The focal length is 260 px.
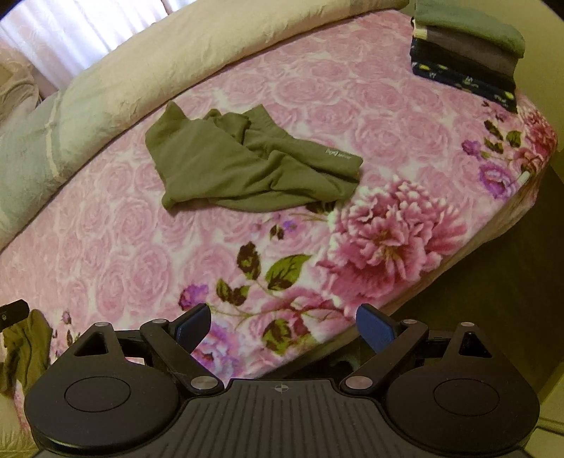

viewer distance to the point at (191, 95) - 24 in
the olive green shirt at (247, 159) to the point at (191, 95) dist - 14 in
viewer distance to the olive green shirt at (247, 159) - 18 in
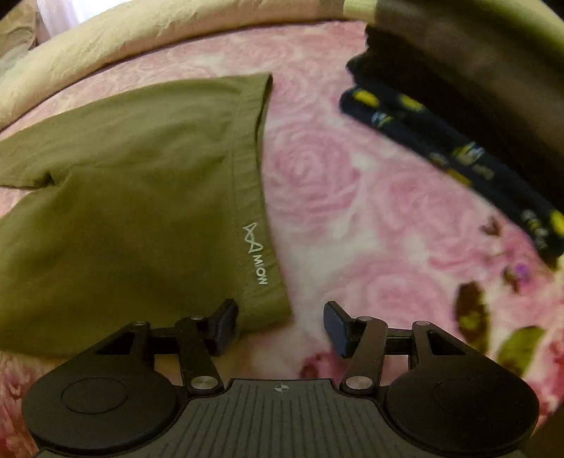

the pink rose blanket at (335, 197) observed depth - 8 in
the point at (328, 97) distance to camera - 11 in
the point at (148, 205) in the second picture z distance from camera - 8 in
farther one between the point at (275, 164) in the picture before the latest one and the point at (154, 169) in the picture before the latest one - the point at (154, 169) in the picture before the latest one
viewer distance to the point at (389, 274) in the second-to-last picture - 15 in
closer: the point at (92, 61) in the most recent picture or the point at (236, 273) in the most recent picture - the point at (236, 273) in the most recent picture
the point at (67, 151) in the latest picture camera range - 10 in
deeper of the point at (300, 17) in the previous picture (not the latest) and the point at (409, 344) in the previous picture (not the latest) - the point at (300, 17) in the previous picture (not the latest)
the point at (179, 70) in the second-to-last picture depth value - 23 in
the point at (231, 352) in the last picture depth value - 6 in
